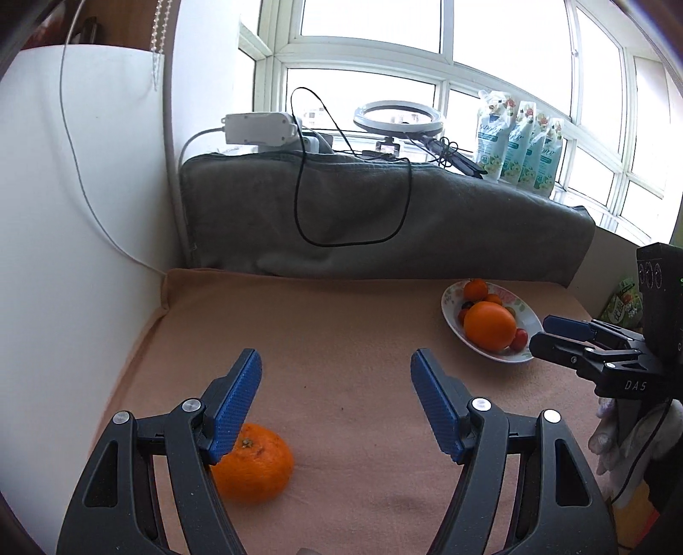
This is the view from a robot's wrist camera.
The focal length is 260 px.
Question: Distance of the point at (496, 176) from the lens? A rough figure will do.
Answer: 19 in

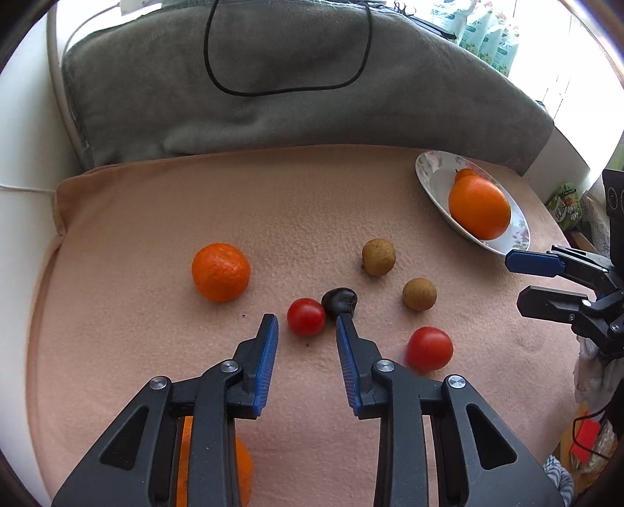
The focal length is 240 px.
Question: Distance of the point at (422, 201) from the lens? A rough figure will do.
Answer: 10 in

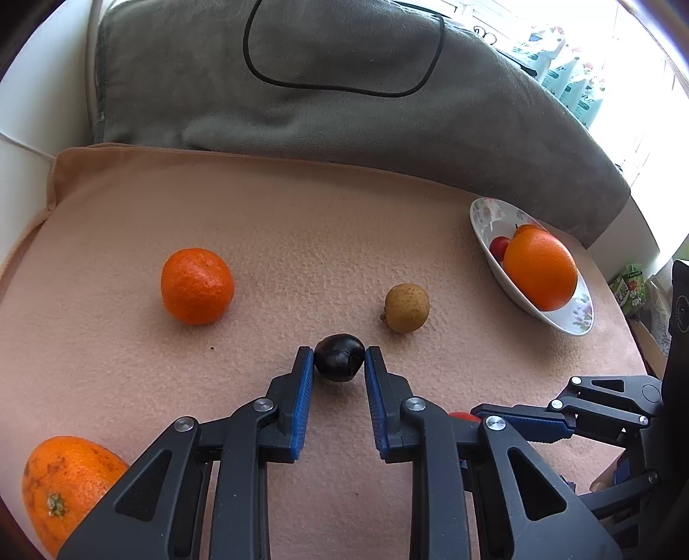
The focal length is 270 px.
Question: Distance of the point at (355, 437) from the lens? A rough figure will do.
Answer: 4 in

